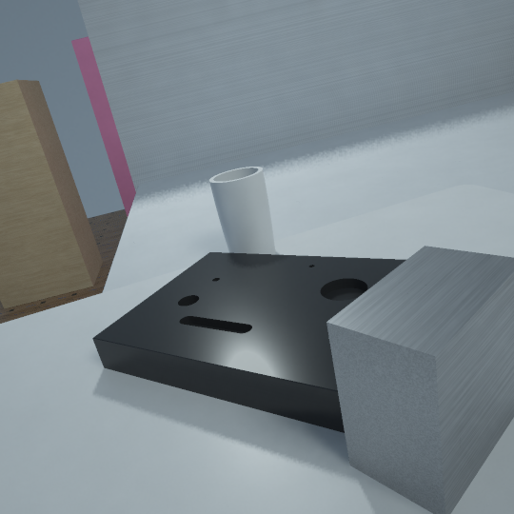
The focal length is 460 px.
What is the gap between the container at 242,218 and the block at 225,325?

1 in

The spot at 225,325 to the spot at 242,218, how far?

6 in

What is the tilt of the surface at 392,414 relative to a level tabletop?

90 degrees

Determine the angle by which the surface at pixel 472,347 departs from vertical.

0 degrees

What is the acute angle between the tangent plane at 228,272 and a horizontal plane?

0 degrees

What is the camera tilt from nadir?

68 degrees

